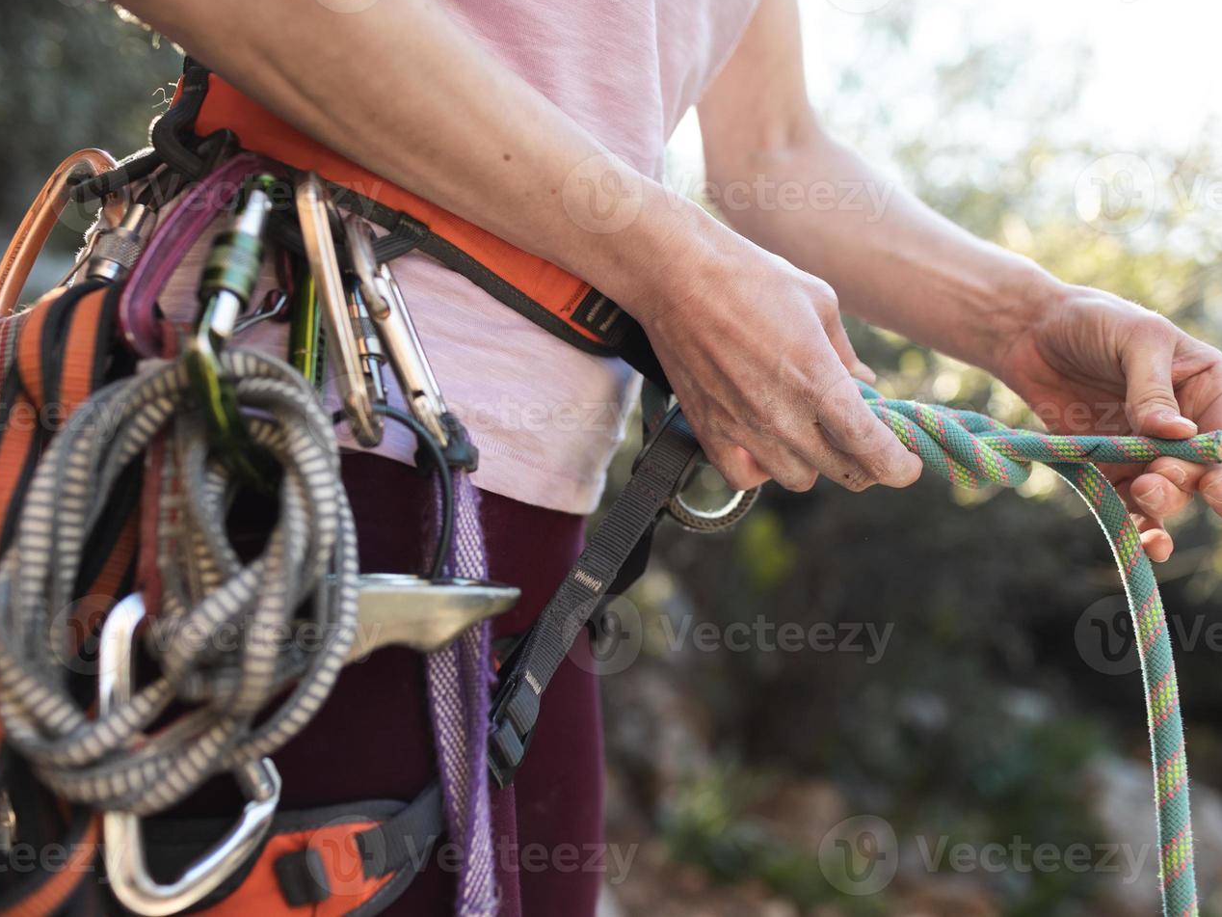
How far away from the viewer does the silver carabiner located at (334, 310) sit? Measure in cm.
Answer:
67.9 cm
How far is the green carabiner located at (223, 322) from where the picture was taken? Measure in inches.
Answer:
24.6 in
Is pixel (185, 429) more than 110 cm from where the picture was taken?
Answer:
no
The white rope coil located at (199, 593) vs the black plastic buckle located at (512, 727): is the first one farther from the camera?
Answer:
no
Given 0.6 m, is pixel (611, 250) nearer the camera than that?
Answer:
no
